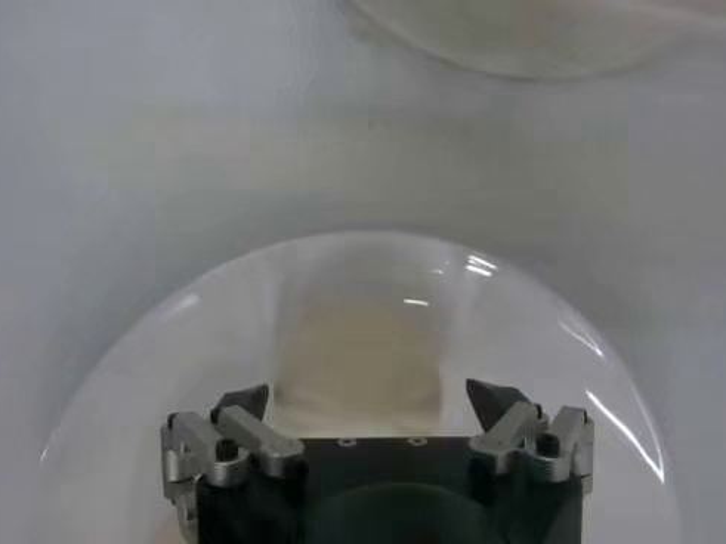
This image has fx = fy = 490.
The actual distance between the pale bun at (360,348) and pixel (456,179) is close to 0.10 m.
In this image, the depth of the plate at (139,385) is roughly 0.22 m.
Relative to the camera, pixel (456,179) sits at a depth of 0.26 m.
